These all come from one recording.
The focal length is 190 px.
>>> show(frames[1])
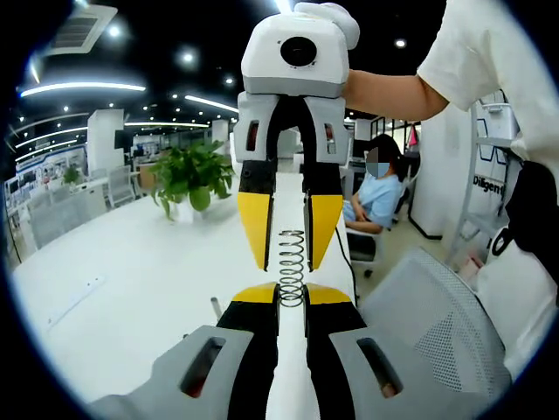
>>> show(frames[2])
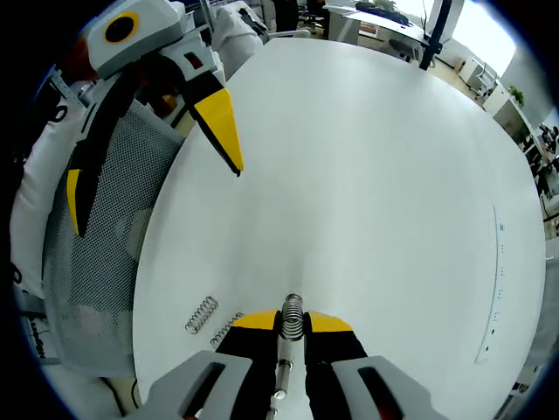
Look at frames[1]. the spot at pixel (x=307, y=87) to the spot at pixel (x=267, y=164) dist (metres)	0.065
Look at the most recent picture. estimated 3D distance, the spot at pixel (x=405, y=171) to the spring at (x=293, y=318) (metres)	0.229
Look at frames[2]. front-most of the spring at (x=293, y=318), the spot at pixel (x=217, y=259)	spring at (x=293, y=318)
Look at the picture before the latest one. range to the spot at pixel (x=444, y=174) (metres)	1.739
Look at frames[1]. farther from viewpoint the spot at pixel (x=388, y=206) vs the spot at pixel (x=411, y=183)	spot at pixel (x=411, y=183)
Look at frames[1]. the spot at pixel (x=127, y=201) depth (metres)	2.125
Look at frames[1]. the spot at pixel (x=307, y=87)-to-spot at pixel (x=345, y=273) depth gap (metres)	0.286
